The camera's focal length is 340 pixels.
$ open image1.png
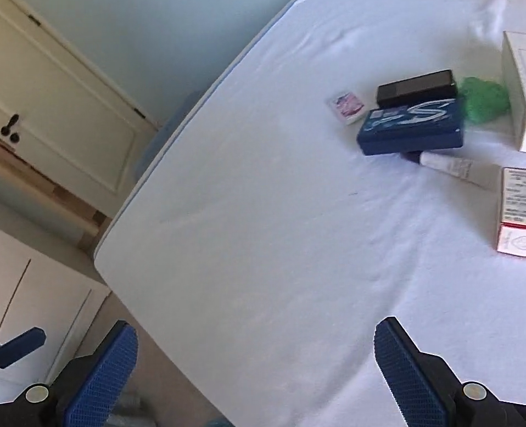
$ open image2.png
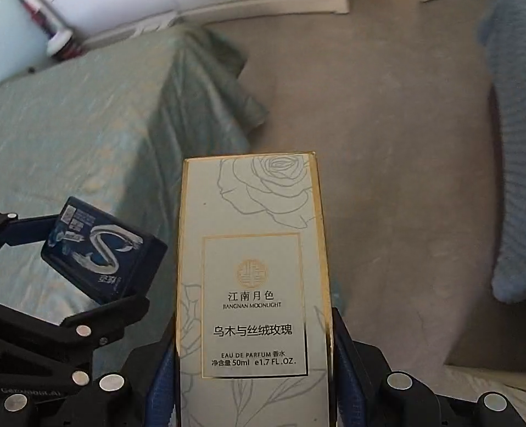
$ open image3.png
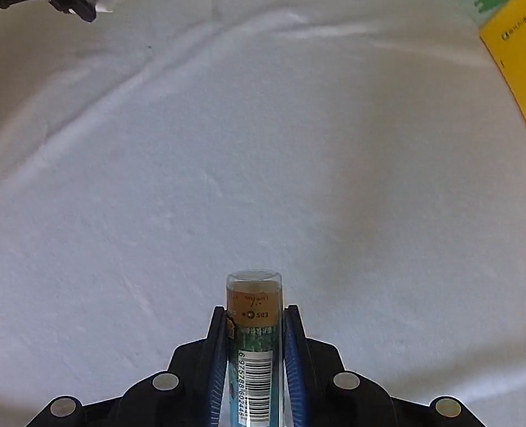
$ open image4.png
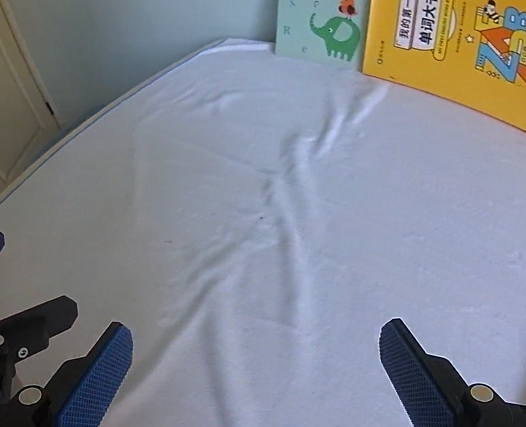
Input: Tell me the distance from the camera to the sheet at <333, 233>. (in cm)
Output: approx. 29.4cm
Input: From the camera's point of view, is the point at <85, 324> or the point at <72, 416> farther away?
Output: the point at <85, 324>
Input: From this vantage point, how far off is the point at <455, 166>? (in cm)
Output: approx. 34.2cm
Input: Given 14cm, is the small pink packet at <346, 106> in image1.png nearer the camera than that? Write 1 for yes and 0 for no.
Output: 0
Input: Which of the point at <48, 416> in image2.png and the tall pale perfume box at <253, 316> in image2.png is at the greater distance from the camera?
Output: the tall pale perfume box at <253, 316> in image2.png
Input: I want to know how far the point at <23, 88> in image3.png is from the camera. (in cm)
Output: approx. 23.1cm
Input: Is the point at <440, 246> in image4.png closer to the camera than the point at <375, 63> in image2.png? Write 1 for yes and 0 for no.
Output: 1
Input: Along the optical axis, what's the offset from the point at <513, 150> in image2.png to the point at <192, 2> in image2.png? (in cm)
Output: approx. 74.8cm
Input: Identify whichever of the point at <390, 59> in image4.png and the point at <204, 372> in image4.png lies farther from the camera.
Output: the point at <390, 59> in image4.png
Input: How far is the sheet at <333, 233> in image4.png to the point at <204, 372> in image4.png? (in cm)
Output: approx. 16.0cm
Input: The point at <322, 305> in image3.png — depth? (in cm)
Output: approx. 18.3cm
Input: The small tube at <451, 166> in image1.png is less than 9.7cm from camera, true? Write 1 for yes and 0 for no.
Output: 0
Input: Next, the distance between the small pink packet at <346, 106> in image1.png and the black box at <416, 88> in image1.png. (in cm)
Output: approx. 9.1cm
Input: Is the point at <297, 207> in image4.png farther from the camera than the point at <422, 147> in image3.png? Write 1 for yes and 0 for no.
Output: 1
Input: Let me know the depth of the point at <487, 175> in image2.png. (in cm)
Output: approx. 82.8cm
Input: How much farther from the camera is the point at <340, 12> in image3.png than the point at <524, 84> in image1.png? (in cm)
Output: 7.9cm
